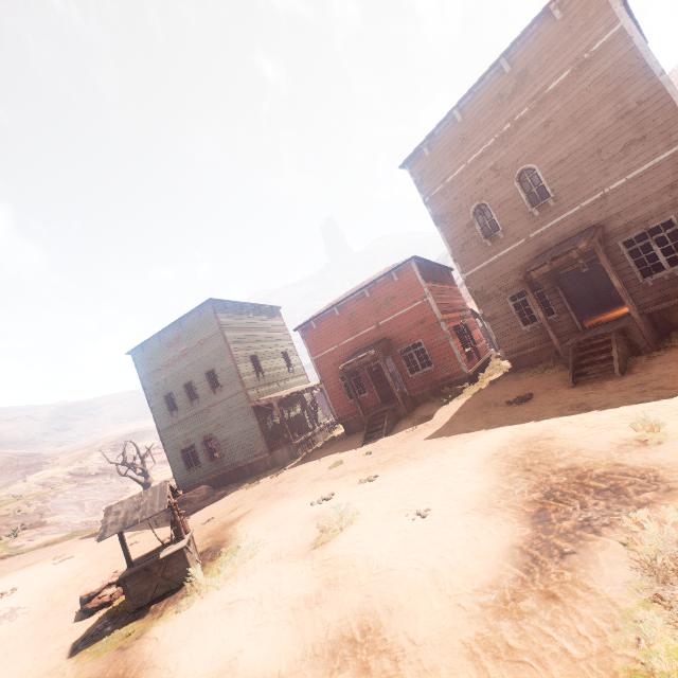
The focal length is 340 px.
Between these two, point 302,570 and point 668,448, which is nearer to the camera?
point 668,448

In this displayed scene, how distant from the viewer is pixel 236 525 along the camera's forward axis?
10891 mm

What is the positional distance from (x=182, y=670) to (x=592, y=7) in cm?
1857

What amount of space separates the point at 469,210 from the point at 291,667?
1531 centimetres

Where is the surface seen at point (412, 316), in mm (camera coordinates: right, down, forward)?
(3696, -1143, 17016)

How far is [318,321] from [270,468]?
9.23m

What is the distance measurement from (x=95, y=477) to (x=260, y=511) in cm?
4109

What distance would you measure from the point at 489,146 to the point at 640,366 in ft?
31.2

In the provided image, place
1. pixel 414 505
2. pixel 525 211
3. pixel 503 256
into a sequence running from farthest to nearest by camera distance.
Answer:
pixel 503 256 → pixel 525 211 → pixel 414 505

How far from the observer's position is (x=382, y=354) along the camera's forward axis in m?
16.3

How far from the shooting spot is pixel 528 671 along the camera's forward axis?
2.73 meters

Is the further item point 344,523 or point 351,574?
point 344,523

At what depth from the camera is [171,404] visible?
23141 millimetres

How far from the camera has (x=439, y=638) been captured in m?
3.39

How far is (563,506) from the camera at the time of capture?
4.56 metres

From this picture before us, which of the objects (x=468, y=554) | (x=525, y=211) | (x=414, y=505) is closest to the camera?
(x=468, y=554)

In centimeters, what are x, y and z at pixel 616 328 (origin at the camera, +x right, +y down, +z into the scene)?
(825, -30, 1009)

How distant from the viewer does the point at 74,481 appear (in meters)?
39.5

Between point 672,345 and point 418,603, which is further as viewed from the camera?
point 672,345

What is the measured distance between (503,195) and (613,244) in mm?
4193

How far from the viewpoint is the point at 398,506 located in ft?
22.6

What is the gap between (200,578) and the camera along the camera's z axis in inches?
295

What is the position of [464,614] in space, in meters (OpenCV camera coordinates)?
(1.30, 2.87, 3.52)
